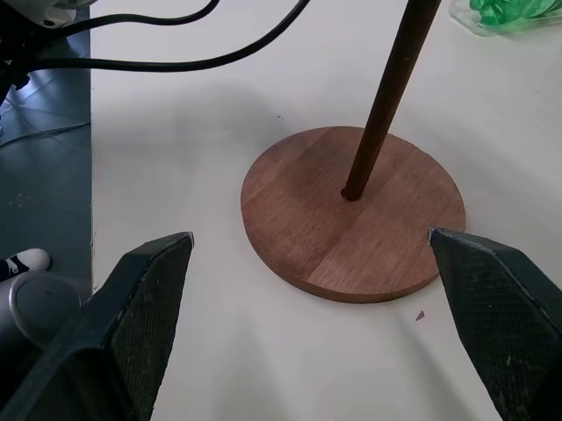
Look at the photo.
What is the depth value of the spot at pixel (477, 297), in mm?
That's 79 mm.
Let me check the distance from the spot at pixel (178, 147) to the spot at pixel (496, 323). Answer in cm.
The distance is about 24.2 cm.
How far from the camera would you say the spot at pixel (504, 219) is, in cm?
Roughly 21.6 cm from the viewpoint.
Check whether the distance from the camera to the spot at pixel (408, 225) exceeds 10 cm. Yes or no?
yes
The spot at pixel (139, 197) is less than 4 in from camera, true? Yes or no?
no
